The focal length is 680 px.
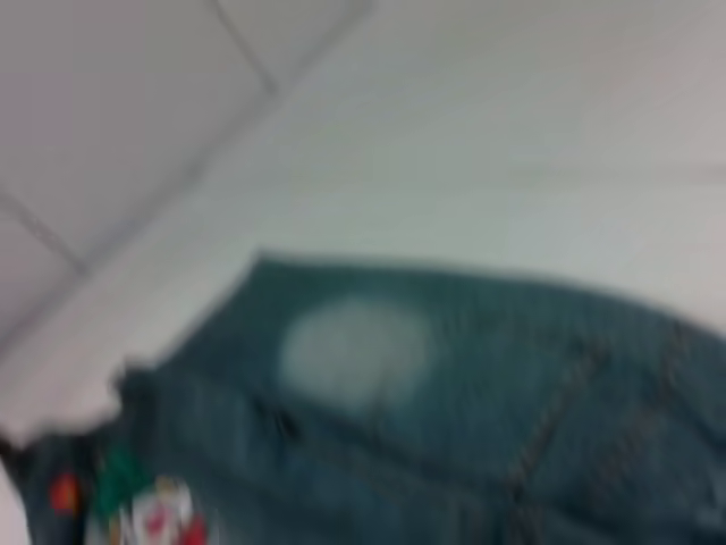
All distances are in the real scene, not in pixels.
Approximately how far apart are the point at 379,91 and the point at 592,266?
498 millimetres

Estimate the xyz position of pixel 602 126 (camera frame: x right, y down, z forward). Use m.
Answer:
(0.182, -0.115, 0.541)

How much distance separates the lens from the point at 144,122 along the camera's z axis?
3.018 ft

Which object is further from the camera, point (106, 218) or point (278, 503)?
point (106, 218)

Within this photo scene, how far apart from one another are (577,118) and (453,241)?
152mm

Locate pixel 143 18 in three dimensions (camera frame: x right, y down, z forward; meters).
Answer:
(-0.295, -0.331, 0.900)

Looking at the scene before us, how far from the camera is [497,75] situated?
712mm

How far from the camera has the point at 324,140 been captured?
836 millimetres

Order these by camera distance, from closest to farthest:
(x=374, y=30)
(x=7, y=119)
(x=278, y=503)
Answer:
(x=278, y=503) → (x=7, y=119) → (x=374, y=30)

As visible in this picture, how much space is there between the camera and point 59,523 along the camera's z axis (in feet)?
1.686

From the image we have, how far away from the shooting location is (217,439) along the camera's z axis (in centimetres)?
49.2

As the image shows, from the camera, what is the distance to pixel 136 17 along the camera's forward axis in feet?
2.930

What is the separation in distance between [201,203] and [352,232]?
0.342 meters

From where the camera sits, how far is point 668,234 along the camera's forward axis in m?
0.420

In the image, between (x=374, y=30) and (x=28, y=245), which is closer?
(x=28, y=245)

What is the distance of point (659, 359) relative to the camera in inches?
14.13

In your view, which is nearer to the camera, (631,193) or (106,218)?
(631,193)

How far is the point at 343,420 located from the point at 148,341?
1.041 ft

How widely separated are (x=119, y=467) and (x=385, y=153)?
39.0 centimetres

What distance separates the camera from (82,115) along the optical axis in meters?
0.865

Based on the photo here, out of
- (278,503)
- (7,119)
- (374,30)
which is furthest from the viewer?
(374,30)

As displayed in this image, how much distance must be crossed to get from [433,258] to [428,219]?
56 mm

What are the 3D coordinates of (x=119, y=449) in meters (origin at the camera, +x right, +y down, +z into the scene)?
(-0.199, 0.138, 0.548)
